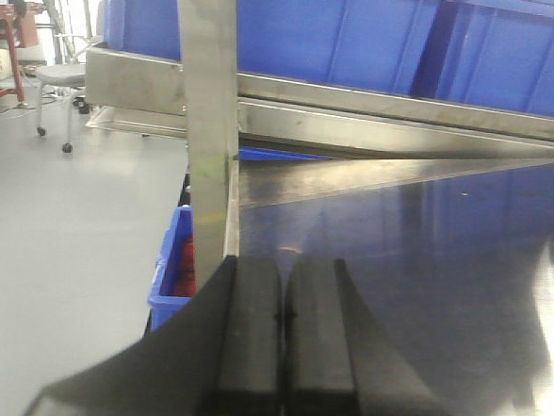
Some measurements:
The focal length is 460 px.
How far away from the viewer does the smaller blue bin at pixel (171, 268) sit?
1117 millimetres
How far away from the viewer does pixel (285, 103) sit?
609 millimetres
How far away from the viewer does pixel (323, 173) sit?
553 millimetres
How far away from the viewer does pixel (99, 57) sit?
602 millimetres
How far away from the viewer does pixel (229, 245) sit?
411 millimetres
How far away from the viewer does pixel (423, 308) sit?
338 millimetres
